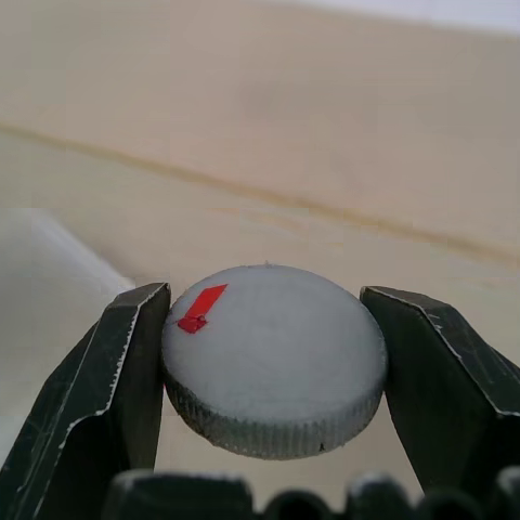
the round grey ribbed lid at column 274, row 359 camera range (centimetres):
7.8
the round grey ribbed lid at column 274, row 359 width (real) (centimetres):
4.4
